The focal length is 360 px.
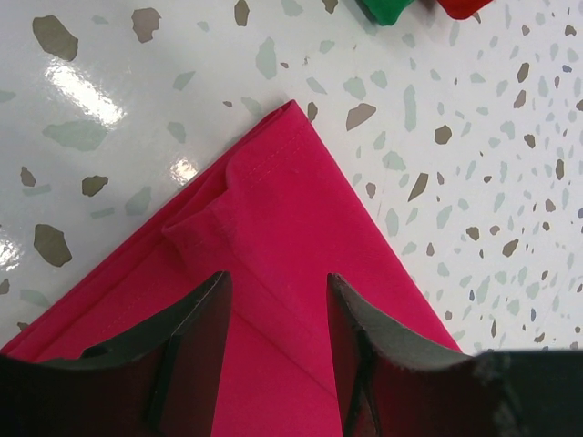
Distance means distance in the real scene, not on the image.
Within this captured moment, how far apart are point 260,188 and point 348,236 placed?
69 mm

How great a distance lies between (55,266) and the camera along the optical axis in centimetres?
16.4

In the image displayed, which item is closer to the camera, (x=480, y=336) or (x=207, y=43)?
(x=207, y=43)

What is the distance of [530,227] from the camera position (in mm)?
341

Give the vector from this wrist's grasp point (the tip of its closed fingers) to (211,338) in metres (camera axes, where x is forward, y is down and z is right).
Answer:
(-0.038, 0.012, -0.018)

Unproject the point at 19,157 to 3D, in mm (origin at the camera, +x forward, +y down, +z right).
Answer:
(153, -28, -121)

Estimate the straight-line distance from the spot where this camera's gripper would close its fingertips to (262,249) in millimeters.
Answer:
60

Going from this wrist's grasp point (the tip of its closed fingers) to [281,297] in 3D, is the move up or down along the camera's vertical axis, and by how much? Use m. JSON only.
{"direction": "down", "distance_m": 0.021}

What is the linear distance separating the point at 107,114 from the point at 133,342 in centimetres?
12.9

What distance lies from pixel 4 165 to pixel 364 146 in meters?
0.19

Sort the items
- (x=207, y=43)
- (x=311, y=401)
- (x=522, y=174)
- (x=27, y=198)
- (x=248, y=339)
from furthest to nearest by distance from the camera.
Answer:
(x=522, y=174) > (x=311, y=401) > (x=248, y=339) > (x=207, y=43) > (x=27, y=198)

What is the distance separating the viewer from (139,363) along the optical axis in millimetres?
61

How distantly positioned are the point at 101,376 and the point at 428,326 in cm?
27.4

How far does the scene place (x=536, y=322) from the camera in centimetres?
36.9

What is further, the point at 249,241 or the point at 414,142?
the point at 414,142

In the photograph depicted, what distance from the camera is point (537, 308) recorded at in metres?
0.37

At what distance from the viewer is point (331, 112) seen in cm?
22.2

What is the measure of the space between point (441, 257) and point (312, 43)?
0.19 meters

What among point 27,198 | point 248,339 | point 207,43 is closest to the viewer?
point 27,198

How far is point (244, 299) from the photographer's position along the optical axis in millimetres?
205

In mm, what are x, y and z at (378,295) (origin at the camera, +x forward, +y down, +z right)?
(254, 53, 58)

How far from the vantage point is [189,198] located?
0.19 m

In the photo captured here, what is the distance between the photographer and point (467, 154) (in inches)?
11.24

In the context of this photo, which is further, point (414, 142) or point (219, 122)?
point (414, 142)

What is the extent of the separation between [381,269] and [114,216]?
0.564 feet

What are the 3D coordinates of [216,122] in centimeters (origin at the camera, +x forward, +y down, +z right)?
(19.0, -5.3, -4.3)

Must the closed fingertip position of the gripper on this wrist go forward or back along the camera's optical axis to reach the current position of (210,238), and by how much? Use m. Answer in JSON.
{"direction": "forward", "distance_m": 0.030}
